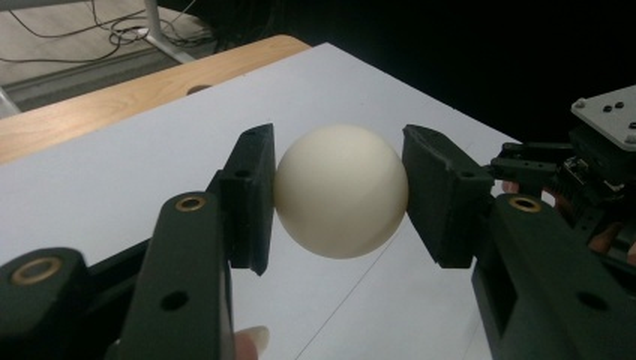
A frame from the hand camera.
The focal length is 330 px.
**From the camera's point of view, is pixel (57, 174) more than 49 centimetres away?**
Nope

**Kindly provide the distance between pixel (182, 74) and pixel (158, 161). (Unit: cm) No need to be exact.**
A straight line from pixel (182, 74) to pixel (158, 161) would be 21 centimetres long.

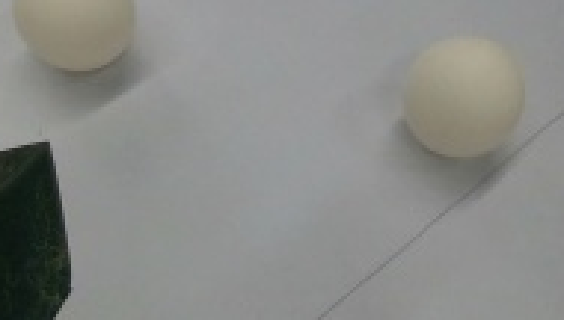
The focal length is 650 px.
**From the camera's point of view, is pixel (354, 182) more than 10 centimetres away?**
Yep

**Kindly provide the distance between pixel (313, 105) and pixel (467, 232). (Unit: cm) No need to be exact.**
A straight line from pixel (313, 105) to pixel (467, 232) would be 7 centimetres long.

